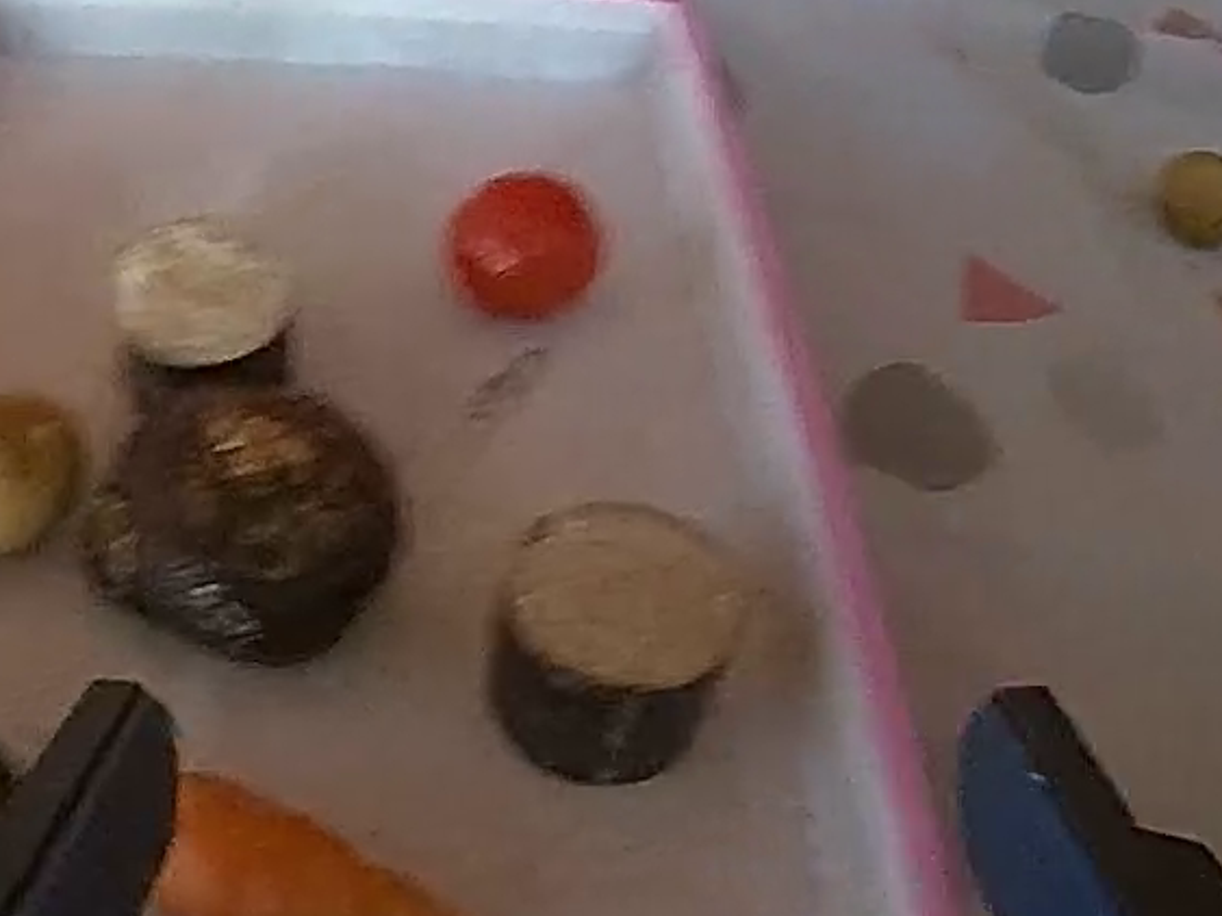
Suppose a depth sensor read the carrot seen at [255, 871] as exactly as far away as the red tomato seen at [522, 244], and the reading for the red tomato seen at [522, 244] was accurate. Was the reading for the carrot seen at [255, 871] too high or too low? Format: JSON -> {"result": "too high"}
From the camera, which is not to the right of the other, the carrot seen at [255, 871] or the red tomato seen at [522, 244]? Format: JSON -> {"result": "the carrot"}
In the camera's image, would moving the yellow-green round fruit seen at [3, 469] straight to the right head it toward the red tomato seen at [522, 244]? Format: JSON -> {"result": "yes"}
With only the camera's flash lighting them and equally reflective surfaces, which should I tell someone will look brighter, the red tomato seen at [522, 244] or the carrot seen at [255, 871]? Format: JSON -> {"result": "the carrot"}
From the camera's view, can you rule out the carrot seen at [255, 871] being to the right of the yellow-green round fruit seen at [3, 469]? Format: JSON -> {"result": "no"}
